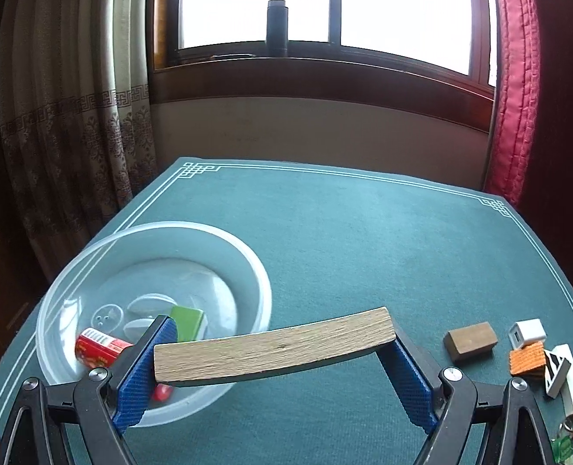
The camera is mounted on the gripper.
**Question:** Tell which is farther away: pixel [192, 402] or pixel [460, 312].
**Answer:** pixel [460, 312]

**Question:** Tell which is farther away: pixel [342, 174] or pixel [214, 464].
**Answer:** pixel [342, 174]

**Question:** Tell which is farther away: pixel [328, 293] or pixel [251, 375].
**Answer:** pixel [328, 293]

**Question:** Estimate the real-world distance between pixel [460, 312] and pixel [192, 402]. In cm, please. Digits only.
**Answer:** 26.6

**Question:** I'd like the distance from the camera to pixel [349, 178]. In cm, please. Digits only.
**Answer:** 48.7

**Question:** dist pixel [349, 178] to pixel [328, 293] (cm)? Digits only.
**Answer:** 29.0

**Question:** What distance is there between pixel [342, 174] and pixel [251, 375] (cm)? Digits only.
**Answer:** 46.5

